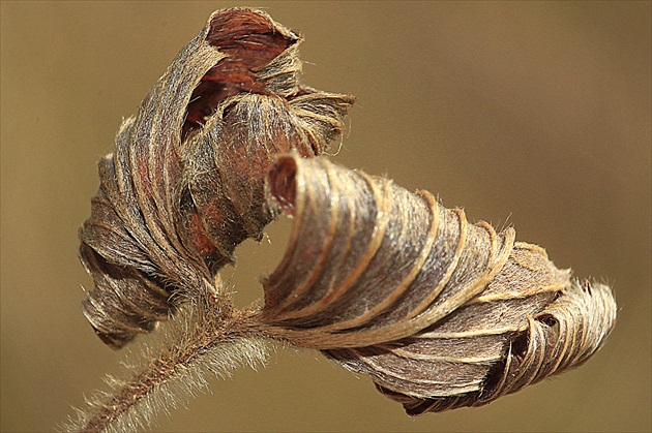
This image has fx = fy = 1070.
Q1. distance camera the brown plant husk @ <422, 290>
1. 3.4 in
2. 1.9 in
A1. 1. 3.4 in

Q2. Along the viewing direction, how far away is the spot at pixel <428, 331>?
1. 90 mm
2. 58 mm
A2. 1. 90 mm

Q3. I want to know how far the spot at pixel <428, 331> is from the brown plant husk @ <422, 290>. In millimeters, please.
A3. 5 mm

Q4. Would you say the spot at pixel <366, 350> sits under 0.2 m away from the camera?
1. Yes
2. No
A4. 1. Yes

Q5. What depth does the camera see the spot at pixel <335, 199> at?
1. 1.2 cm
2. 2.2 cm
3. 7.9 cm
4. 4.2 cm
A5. 3. 7.9 cm

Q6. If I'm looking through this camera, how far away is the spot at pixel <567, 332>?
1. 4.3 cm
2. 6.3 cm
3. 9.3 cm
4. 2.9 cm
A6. 3. 9.3 cm

